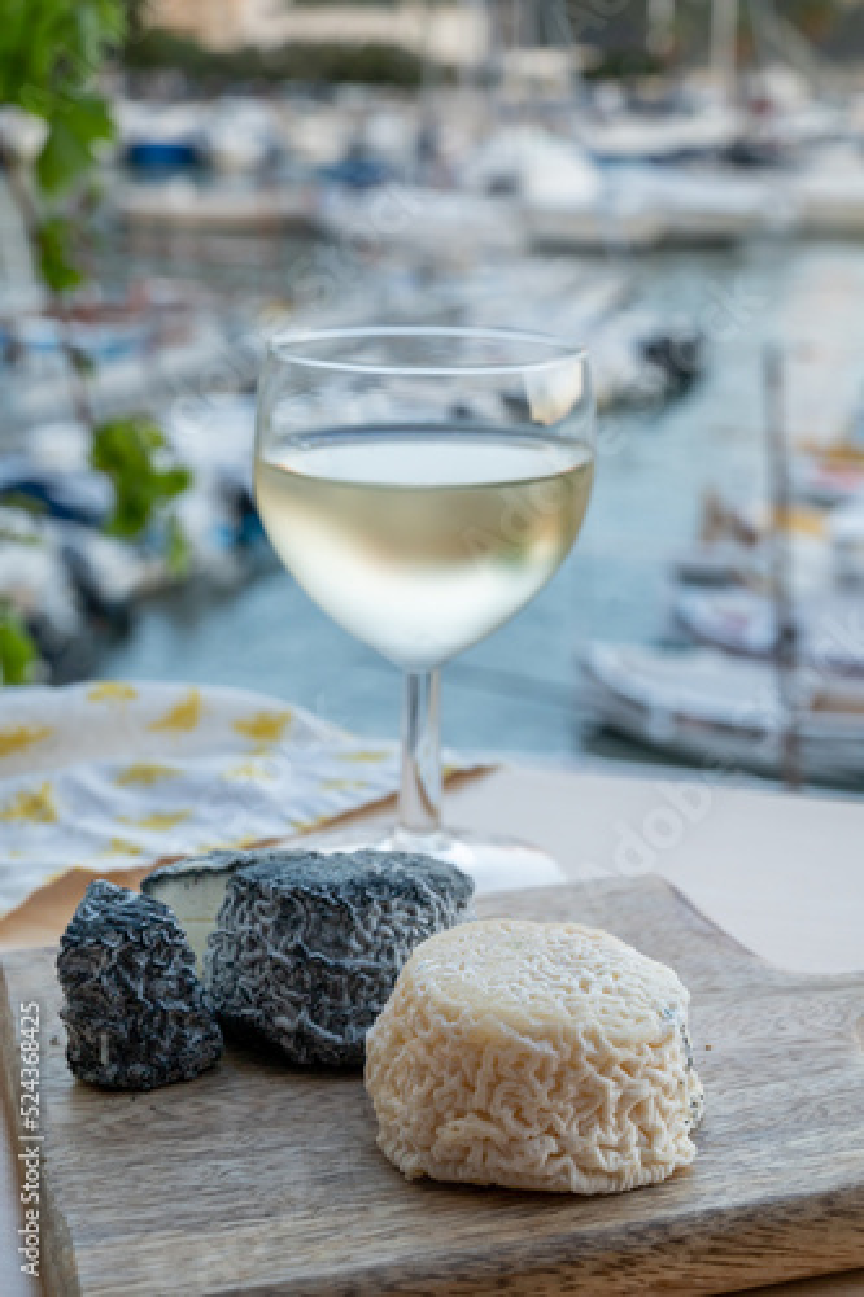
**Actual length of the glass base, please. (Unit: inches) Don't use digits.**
Three inches

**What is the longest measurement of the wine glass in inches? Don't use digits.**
Five inches

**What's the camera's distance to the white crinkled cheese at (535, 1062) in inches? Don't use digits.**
Twenty inches

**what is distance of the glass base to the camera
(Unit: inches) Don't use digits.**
Twenty-seven inches

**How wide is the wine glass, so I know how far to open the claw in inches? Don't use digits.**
Three inches

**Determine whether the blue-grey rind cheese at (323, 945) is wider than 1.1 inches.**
Yes

